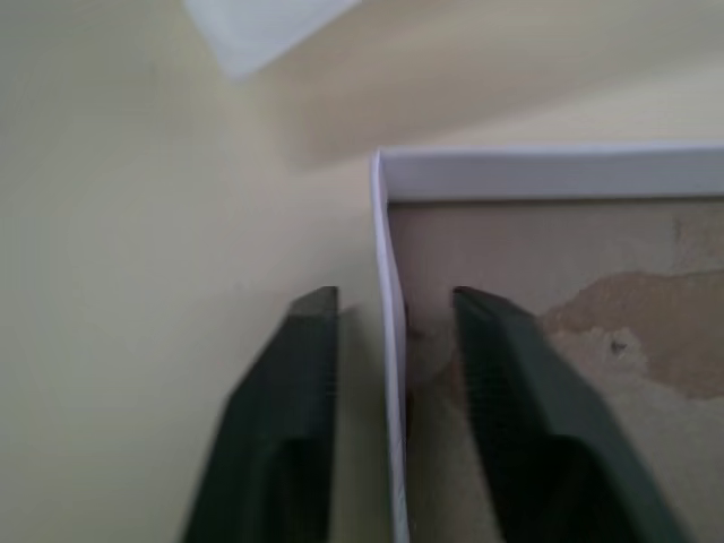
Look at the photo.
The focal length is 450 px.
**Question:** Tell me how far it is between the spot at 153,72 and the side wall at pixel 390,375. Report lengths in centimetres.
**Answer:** 11.1

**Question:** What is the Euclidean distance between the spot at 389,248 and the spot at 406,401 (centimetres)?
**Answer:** 3.5

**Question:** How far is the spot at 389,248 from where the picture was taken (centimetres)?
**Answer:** 10.5

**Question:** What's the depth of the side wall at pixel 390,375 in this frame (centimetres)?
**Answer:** 8.5

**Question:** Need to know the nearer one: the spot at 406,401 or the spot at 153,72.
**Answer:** spot at 406,401

